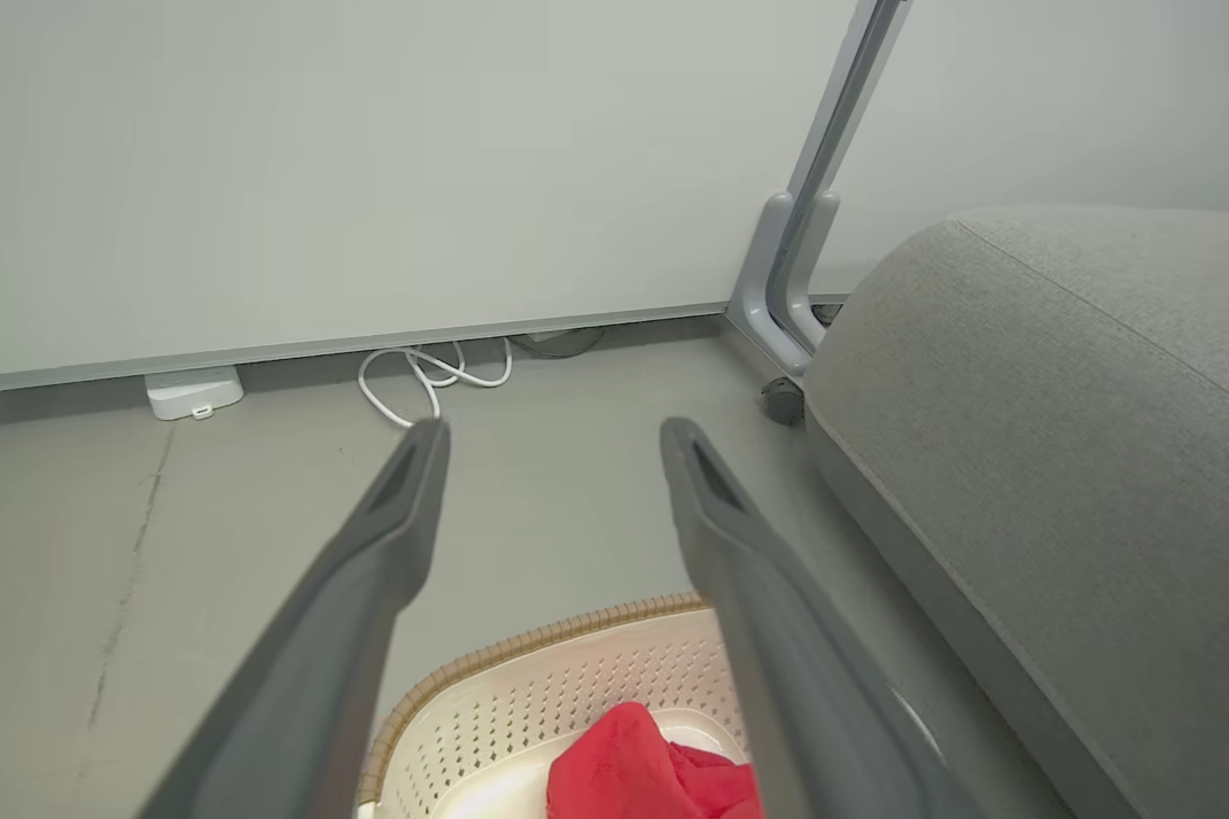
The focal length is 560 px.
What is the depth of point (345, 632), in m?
0.066
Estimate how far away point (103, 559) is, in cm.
48.7
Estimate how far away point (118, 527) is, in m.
0.514
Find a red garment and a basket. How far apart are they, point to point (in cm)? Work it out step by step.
Red garment: pixel (642, 781), depth ~ 34.7 cm
Basket: pixel (494, 715), depth ~ 35.0 cm
Offset across the image ~ 10.2 cm
Depth offset = 35.0 - 34.7 = 0.3 cm
Total distance = sqrt(offset across the image**2 + depth offset**2) = sqrt(10.2**2 + 0.3**2) = 10.2 cm
